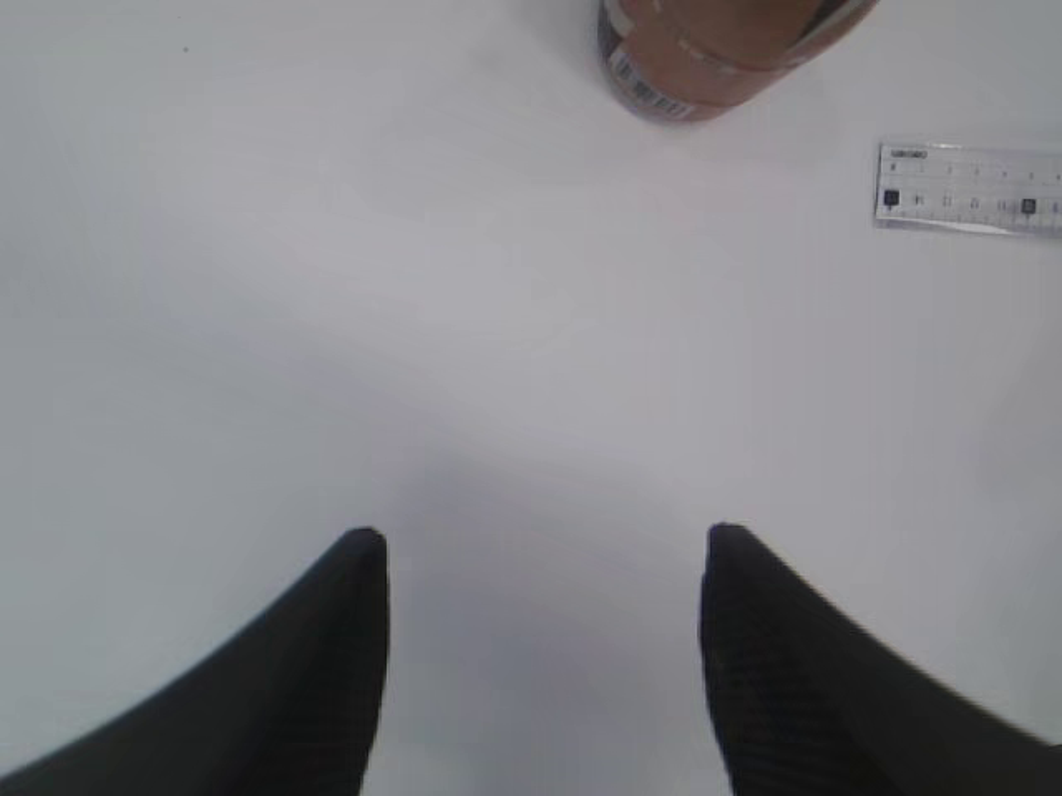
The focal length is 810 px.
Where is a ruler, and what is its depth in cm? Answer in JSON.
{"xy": [935, 186], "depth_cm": 28.6}
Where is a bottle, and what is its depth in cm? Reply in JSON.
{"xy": [684, 58], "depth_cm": 21.4}
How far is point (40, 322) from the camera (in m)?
0.24
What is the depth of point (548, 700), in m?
0.27
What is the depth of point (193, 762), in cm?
6.5
